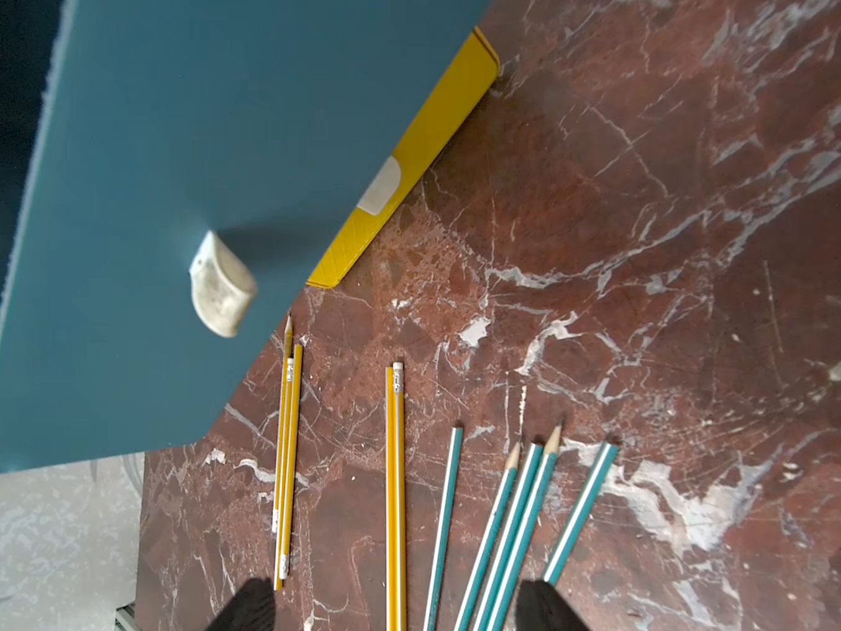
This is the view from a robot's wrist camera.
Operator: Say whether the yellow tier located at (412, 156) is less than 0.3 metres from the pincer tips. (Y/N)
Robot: Y.
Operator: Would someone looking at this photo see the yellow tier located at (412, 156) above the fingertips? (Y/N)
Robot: Y.
